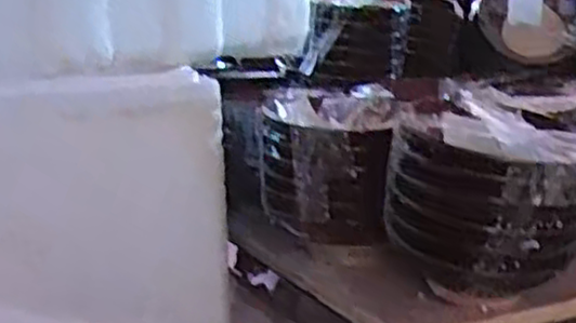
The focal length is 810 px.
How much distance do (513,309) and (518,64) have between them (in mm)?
615

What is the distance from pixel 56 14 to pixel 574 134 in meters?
0.431

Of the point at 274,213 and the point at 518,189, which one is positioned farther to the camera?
the point at 274,213

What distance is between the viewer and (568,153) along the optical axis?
0.593 m

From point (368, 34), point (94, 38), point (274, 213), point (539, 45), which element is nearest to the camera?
point (94, 38)

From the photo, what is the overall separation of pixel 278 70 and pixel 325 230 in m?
0.399

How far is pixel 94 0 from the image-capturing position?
699 mm

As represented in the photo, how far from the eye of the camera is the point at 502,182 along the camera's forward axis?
1.871ft

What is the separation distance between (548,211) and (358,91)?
0.415 metres

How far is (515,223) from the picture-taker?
575mm

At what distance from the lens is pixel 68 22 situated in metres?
0.689

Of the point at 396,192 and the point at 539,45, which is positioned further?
the point at 539,45

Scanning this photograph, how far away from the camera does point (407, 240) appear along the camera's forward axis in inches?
25.25

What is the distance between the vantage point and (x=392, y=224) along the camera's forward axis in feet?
2.122

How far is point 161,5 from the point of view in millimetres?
748

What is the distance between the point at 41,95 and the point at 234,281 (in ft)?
1.474

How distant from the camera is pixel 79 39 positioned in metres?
0.700

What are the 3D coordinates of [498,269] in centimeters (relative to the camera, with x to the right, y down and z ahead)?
(15.6, 8.0, 59.8)

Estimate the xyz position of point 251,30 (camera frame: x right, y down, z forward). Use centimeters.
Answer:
(-3.7, -13.4, 83.2)

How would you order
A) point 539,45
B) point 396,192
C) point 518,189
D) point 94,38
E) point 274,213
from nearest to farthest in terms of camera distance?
point 518,189
point 396,192
point 94,38
point 274,213
point 539,45

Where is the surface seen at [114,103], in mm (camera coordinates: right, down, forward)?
(-154, -52, 731)

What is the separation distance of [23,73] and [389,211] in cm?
31.9

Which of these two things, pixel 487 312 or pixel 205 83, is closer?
pixel 487 312
